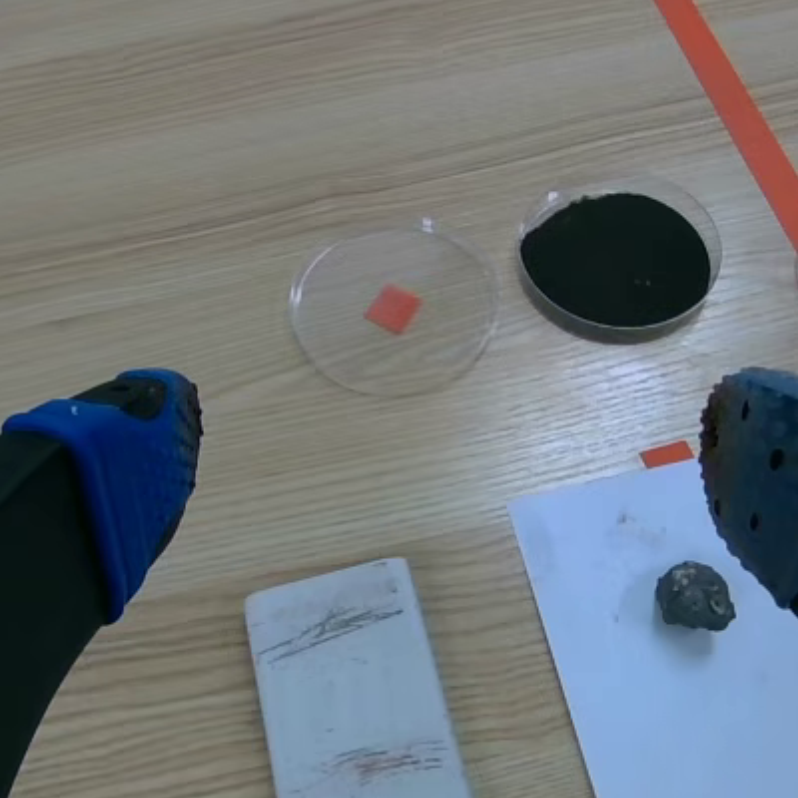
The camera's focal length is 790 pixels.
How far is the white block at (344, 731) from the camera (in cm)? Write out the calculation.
Real span: about 6.1 cm
Endpoints: (267, 751), (445, 706)
Span in pixels = sqrt((445 - 267)^2 + (751 - 706)^2) = 184 px
Distance = focal length * real span / span in pixels = 790 * 6.1 / 184 = 26.2 cm
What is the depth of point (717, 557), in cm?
29.0
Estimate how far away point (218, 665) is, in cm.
28.5
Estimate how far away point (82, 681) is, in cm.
28.5
